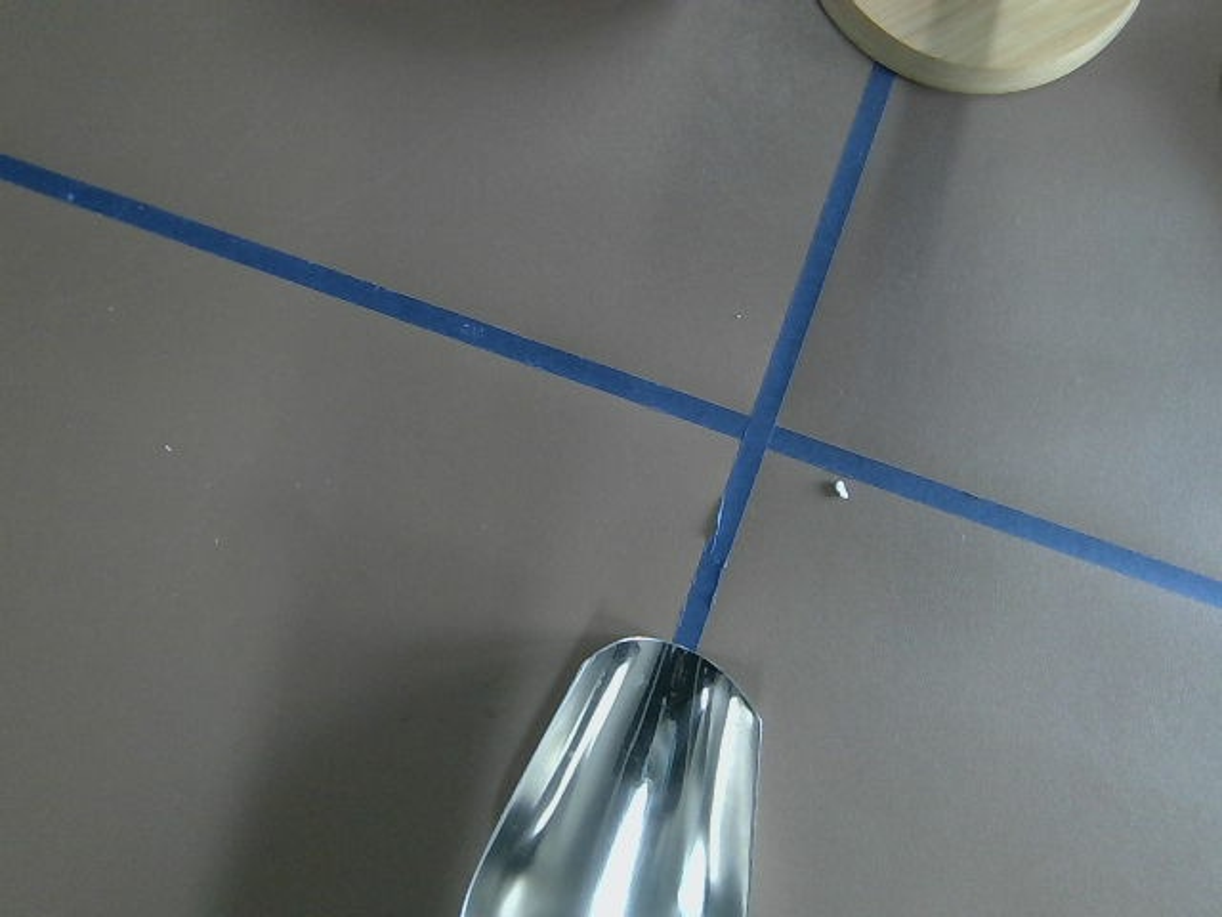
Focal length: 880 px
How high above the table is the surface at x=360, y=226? about 0 millimetres
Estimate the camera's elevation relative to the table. about 345 millimetres
